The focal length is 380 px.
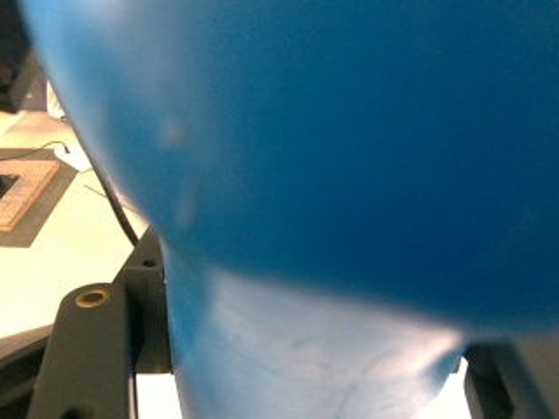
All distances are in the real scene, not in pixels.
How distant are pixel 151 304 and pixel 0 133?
231.4 centimetres

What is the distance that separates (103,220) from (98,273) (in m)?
0.26

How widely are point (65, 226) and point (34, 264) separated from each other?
19.5cm

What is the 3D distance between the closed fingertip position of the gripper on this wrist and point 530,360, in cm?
6.6

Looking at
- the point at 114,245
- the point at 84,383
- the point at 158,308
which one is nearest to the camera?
the point at 84,383

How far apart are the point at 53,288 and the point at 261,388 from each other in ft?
4.37

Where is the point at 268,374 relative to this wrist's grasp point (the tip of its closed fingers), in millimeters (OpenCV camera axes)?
(-1, 23, -46)

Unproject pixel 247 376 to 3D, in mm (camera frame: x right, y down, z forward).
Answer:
(-6, 30, 69)

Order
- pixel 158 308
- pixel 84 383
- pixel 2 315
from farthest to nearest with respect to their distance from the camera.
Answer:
1. pixel 2 315
2. pixel 158 308
3. pixel 84 383

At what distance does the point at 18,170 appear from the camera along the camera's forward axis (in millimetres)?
1622

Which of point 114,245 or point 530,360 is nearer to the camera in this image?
point 530,360

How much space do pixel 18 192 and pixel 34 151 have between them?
0.34 meters

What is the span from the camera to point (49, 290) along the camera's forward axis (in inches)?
45.40

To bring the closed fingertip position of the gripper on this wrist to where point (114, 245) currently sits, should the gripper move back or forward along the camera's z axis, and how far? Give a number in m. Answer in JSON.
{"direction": "forward", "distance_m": 1.208}

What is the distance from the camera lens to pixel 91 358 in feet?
0.19

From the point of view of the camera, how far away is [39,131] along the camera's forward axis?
74.18 inches

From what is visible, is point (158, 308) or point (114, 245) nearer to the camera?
point (158, 308)

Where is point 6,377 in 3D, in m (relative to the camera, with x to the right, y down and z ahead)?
(-0.046, 0.028, 0.060)

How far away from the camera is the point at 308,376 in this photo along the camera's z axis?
0.07 metres

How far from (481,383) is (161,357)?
0.06m

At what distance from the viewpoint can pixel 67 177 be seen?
160.2 cm

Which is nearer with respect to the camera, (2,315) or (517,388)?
(517,388)

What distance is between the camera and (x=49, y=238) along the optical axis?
1.32 meters

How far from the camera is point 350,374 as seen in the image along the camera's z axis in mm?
66

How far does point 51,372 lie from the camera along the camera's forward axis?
5.5 centimetres

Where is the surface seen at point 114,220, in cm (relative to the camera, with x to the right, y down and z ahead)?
(-64.0, 4.4, 141.8)

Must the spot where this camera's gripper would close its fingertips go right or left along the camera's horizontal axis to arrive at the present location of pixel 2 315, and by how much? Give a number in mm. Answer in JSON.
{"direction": "left", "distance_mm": 841}
